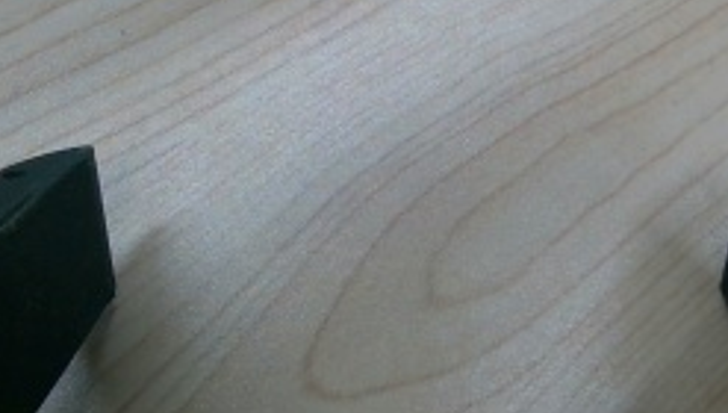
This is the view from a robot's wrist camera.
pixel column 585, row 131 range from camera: 13.8 centimetres
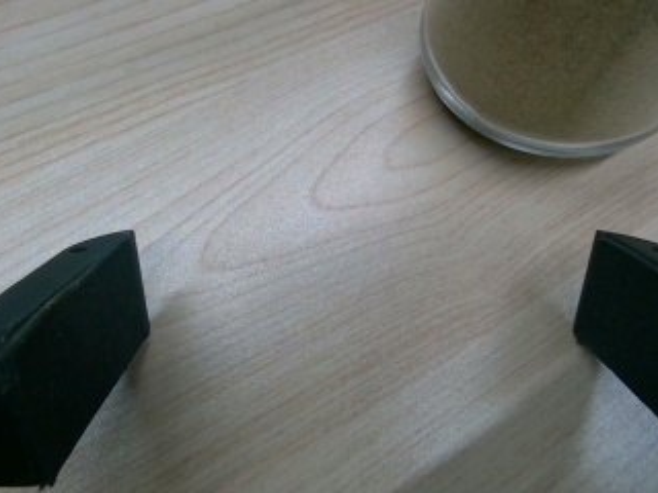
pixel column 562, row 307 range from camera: 12.7 centimetres
